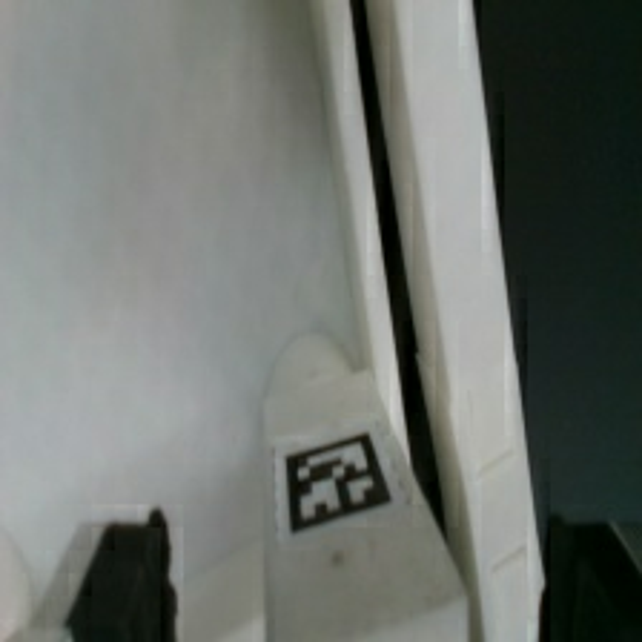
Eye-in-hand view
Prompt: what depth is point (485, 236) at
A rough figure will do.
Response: 0.13 m

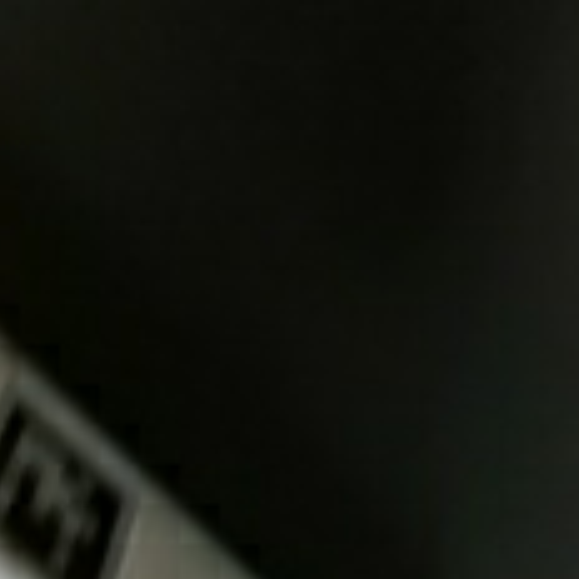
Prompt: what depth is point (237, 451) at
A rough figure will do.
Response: 0.14 m

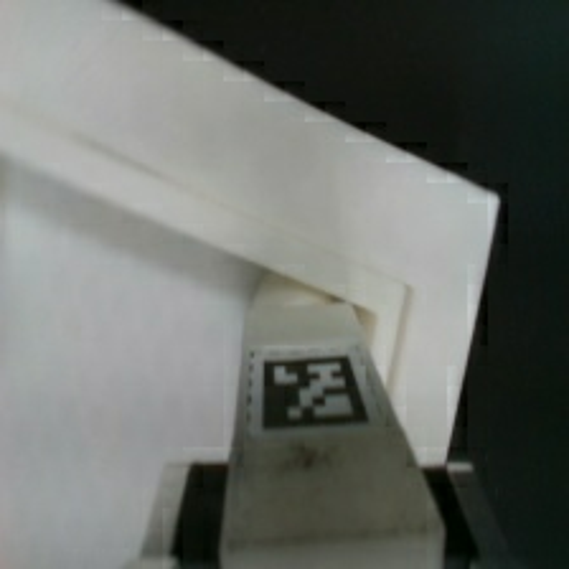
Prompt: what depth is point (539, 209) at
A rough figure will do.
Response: 0.14 m

